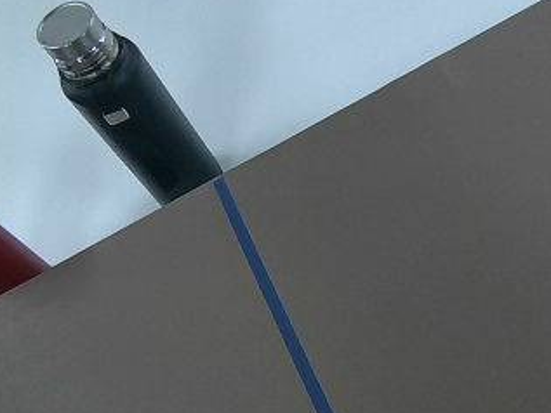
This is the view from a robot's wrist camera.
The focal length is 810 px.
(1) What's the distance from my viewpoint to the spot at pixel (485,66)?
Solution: 66.1 centimeters
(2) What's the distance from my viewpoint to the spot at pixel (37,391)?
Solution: 63.6 centimeters
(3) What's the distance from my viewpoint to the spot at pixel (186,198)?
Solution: 68.9 centimeters
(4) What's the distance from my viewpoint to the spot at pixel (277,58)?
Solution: 90.0 centimeters
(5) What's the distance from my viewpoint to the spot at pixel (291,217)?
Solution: 64.5 centimeters
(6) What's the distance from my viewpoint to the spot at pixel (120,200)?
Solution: 86.4 centimeters
